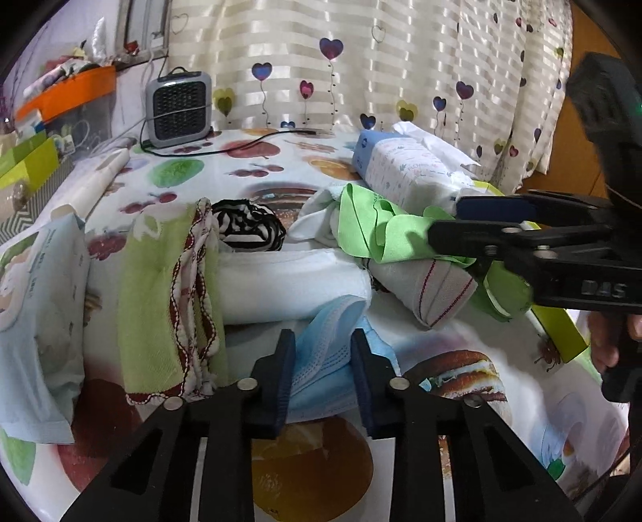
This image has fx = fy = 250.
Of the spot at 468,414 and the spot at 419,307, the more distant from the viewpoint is the spot at 419,307.
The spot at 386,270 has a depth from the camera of 15.5 cm.
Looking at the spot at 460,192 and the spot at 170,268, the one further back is the spot at 460,192.
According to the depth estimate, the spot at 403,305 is 17.1 cm from the camera.
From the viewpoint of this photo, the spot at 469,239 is 10.2 cm away.
